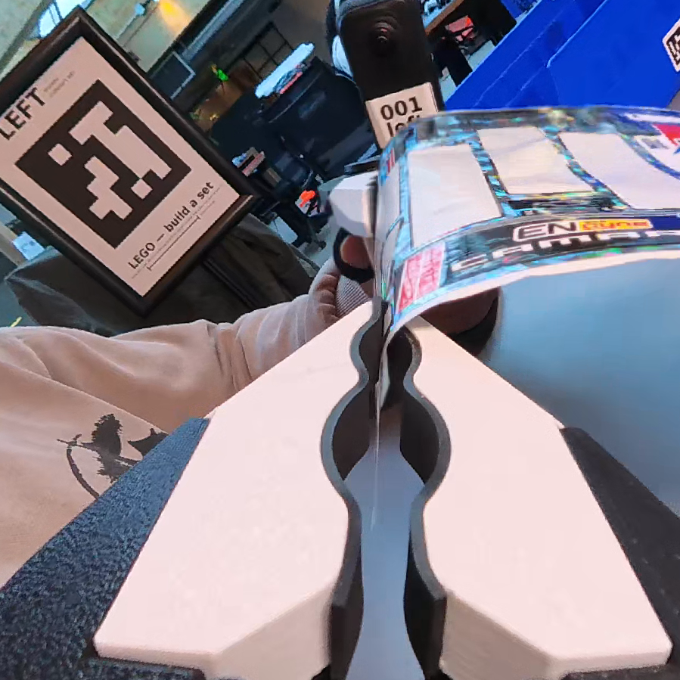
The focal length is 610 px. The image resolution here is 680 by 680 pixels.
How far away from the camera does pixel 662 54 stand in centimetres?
47.6

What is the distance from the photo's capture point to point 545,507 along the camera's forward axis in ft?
0.256

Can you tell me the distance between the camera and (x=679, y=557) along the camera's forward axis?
7.0cm

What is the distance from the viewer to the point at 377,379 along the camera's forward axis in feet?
0.430

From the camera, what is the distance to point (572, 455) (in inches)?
3.39

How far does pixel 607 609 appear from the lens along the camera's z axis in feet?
0.211

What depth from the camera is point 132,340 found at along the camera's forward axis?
0.524 metres

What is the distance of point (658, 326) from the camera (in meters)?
0.302

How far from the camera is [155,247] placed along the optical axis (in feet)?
2.850
